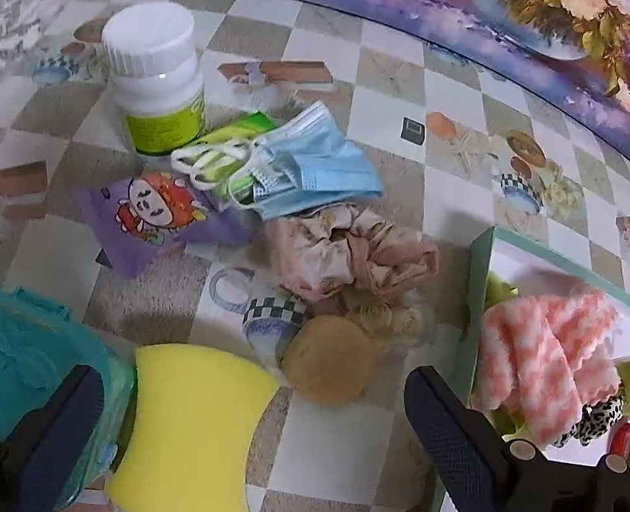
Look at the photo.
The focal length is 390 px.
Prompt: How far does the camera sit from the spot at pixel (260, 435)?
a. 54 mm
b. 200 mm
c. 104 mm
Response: b

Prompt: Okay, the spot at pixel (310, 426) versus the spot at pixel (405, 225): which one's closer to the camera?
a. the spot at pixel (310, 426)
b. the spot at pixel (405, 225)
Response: a

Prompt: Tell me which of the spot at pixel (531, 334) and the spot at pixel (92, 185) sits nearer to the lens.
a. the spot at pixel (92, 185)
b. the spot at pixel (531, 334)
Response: b

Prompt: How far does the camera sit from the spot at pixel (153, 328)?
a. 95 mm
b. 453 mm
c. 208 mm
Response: c

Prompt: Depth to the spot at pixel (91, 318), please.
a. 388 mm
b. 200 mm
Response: b

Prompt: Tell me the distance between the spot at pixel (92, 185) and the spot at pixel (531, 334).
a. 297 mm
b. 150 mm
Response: a

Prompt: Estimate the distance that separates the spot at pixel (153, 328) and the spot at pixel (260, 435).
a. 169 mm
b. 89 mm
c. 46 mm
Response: b

